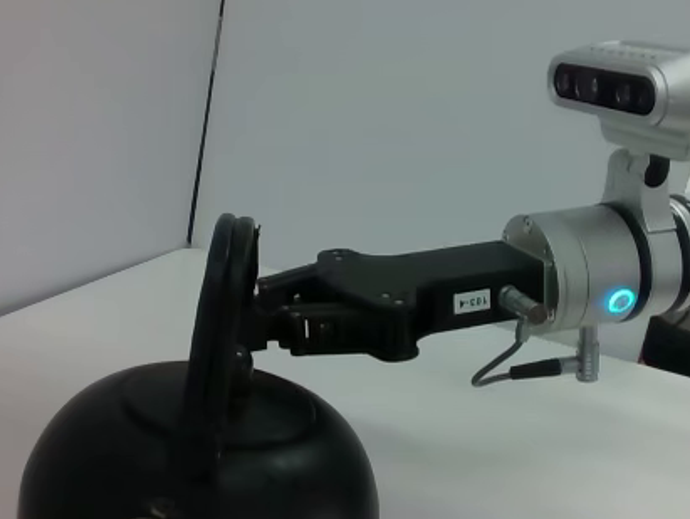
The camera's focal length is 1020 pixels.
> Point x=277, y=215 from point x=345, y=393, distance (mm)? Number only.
290
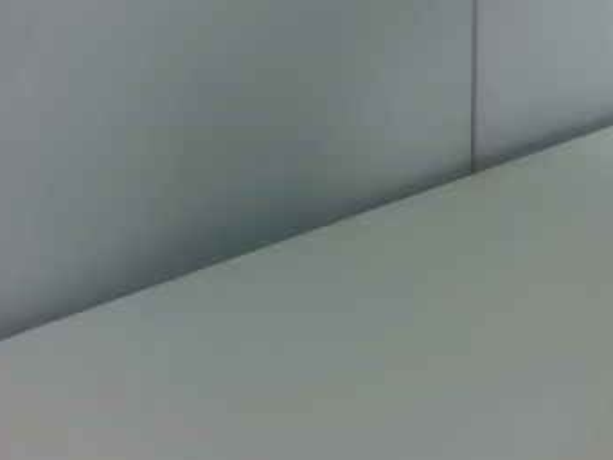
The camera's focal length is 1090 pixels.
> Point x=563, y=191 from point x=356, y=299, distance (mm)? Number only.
150
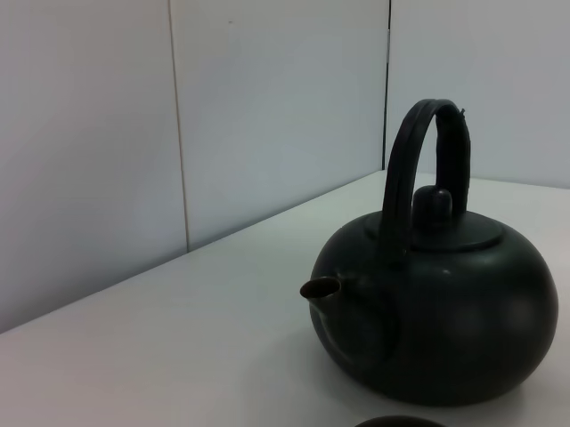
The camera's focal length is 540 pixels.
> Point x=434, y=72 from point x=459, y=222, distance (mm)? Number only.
538
